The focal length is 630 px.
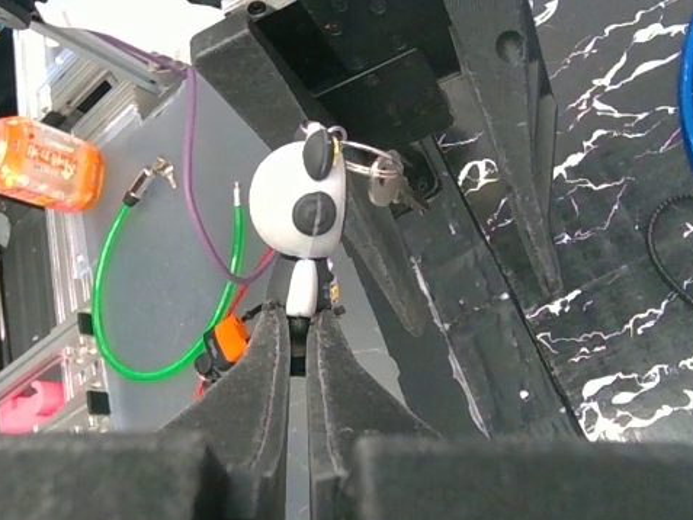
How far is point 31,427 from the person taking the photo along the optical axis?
2.693ft

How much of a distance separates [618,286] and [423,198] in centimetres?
18.2

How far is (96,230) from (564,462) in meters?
0.90

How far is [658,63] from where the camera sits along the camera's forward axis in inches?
19.10

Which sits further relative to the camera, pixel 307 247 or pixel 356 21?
pixel 356 21

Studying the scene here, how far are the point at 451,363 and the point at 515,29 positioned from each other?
1.258 feet

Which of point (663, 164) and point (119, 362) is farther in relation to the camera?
point (119, 362)

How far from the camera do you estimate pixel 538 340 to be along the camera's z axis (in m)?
0.49

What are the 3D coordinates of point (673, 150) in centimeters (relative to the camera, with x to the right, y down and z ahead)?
(23.7, -8.0, 46.7)

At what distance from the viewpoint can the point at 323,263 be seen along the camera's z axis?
14.2 centimetres

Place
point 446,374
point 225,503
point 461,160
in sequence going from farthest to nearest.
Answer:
point 461,160 > point 446,374 > point 225,503

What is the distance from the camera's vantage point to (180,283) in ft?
2.42

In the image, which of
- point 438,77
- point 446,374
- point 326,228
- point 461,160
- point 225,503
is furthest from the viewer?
point 461,160

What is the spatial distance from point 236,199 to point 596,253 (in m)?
0.39

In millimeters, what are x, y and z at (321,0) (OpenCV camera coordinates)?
(-8, -77, 184)

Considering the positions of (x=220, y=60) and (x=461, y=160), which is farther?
(x=461, y=160)

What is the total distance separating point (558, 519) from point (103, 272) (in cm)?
86.6

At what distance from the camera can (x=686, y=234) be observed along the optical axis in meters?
0.45

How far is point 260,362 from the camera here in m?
0.11

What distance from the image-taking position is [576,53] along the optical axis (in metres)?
0.52

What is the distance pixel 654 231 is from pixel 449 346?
0.582 ft

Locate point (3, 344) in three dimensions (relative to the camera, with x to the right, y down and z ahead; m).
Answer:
(-1.355, 0.336, 2.409)

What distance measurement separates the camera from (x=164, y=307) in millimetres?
744
